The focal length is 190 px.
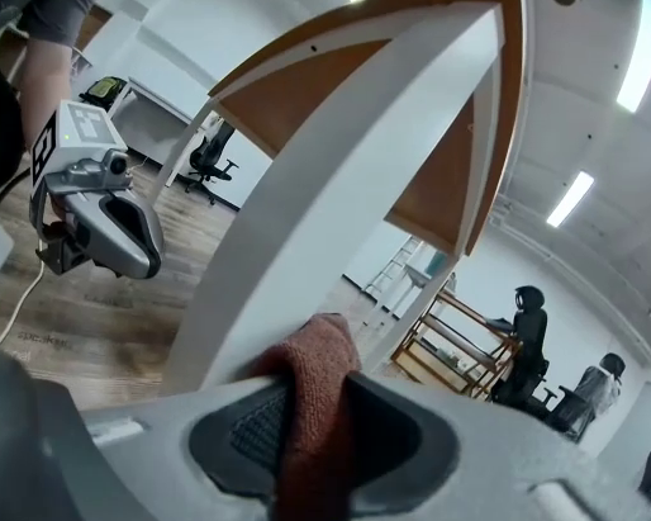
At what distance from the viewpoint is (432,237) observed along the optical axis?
71.7 cm

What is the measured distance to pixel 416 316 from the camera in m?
0.643

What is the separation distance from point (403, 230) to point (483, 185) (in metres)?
0.506

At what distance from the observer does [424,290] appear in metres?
0.660

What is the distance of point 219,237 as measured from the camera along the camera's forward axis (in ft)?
4.654

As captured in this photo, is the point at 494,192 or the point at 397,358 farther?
the point at 397,358

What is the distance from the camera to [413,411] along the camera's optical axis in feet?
0.186

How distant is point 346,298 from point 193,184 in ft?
8.385

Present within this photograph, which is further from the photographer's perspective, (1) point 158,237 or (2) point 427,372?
(2) point 427,372

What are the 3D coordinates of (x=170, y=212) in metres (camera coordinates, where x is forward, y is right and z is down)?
(1.151, -1.112, -0.365)

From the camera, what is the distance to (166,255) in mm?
702

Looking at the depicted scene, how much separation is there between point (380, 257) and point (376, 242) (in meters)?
0.418

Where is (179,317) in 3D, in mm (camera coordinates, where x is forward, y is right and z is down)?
(476, -439, 163)

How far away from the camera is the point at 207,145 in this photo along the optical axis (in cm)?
202.6

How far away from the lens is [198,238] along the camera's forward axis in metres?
1.101

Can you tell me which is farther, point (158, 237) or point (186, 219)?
point (186, 219)

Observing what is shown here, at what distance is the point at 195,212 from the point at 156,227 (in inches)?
72.47
